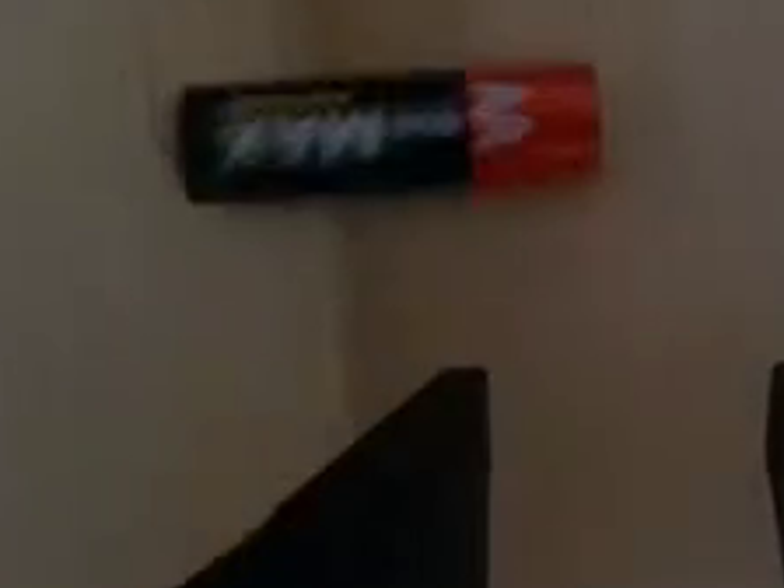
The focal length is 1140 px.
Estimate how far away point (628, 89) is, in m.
0.14
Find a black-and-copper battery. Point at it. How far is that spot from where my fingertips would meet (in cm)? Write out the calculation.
Where the fingertips would meet: pixel (634, 415), depth ~ 11.0 cm
Black-and-copper battery: pixel (488, 131), depth ~ 13.7 cm
Forward = object depth - fingertip depth = 13.7 - 11.0 = 2.7 cm
Right of the fingertips ~ -1.5 cm
Down from the fingertips ~ -2.9 cm
Straight-line distance = sqrt(forward**2 + right**2 + down**2) = sqrt(2.7**2 + (-1.5)**2 + (-2.9)**2) = 4.2 cm
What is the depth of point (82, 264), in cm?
13.9
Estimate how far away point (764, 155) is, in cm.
13.9
